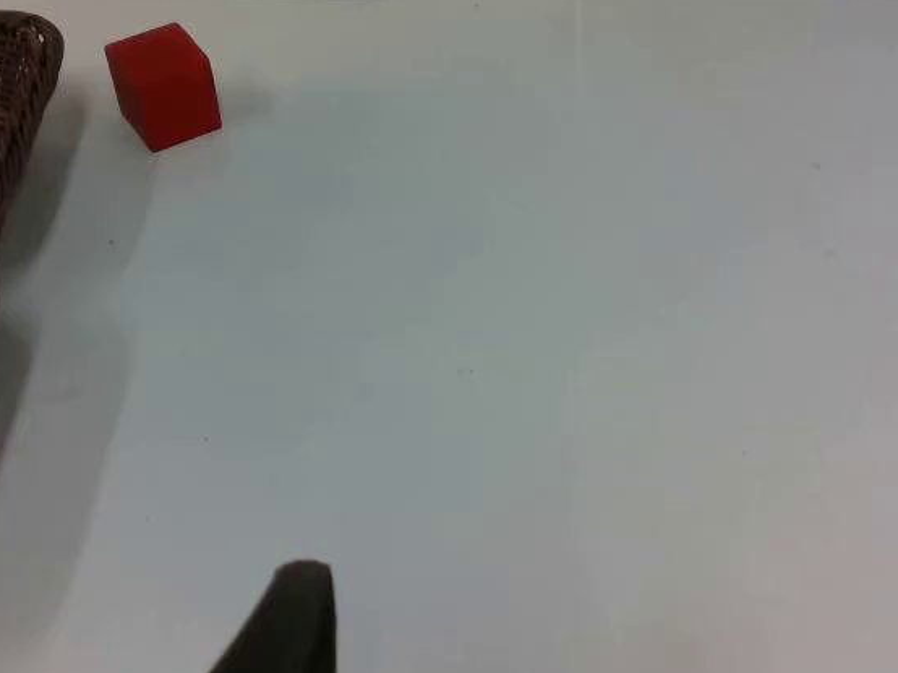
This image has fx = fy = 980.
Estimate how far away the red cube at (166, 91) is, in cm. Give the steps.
Actual size ≈ 6.8 cm
Edges: (147, 30), (183, 141)
Size in the image = √((183 - 147)² + (141 - 30)²) = 117 px
Distance = focal length × actual size / size in the image = 980 × 6.8 / 117 = 57.0 cm
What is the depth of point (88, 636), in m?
0.41
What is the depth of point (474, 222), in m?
0.56
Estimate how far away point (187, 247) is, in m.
0.56
